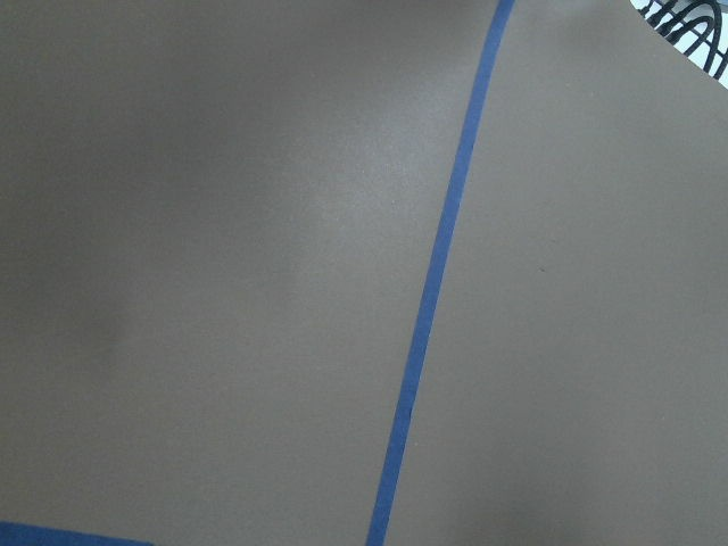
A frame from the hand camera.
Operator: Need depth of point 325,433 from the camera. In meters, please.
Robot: I'd estimate 0.254 m.
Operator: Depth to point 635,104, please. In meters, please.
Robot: Its depth is about 0.376 m.
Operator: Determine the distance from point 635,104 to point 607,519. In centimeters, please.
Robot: My estimate is 28.3 cm.
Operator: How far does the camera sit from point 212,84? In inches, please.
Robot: It's 9.6 in away.
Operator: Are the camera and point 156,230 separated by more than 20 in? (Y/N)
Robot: N
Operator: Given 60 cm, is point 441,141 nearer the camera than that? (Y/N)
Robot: Y
